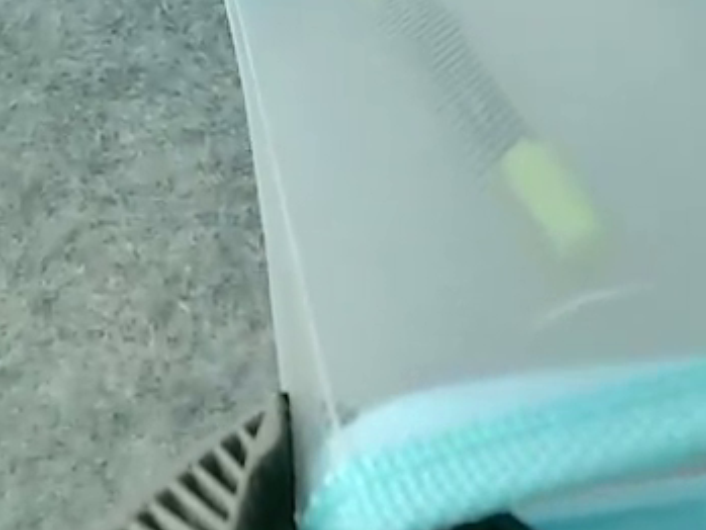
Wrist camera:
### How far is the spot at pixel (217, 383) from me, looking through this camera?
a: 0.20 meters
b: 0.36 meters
a: 0.20 meters

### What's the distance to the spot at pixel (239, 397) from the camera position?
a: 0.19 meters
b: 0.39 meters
a: 0.19 meters

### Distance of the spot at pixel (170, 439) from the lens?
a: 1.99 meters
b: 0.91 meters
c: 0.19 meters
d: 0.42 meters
c: 0.19 meters

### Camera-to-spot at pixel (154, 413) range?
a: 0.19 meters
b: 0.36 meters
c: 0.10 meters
a: 0.19 meters

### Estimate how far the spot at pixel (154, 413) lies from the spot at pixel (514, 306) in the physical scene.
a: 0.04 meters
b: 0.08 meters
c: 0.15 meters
b: 0.08 meters

